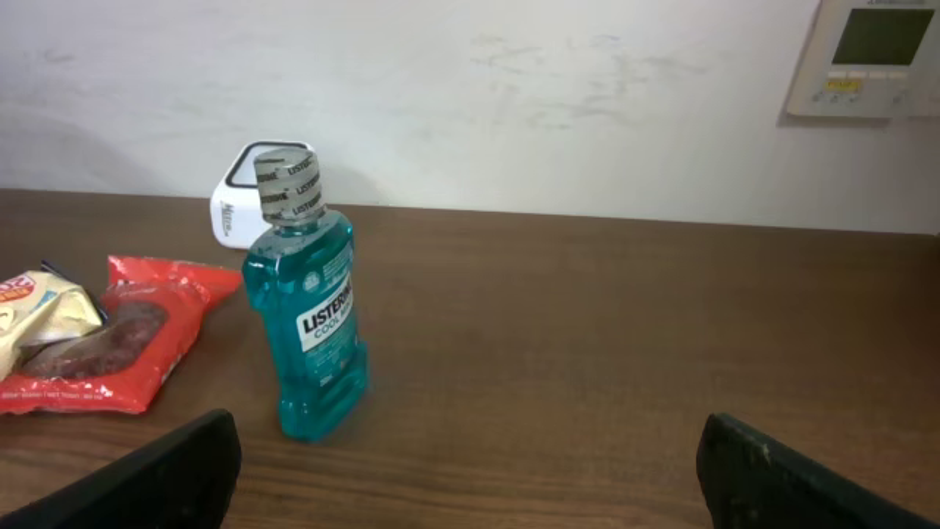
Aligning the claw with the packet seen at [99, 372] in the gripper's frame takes 0.240 meters left and 0.122 meters down.
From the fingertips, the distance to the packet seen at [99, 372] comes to 0.322 meters.
